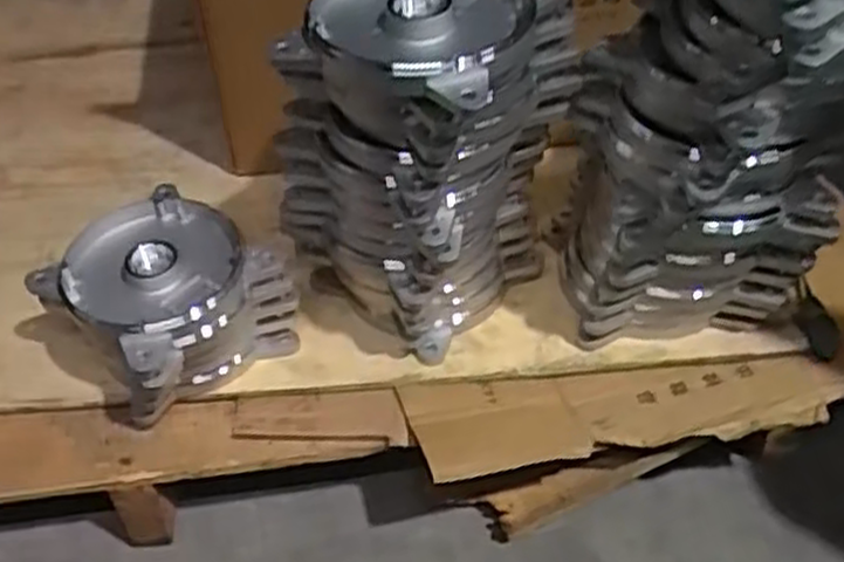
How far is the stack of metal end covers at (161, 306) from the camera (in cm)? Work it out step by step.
Edge pixels: (108, 213), (237, 376)
Real size ≈ 16.0 cm
Apparent size = sqrt((237 - 108)^2 + (376 - 213)^2) = 208 px
Focal length ≈ 940 px
Distance from the camera = focal length * real size / apparent size = 940 * 16.0 / 208 = 72.3 cm
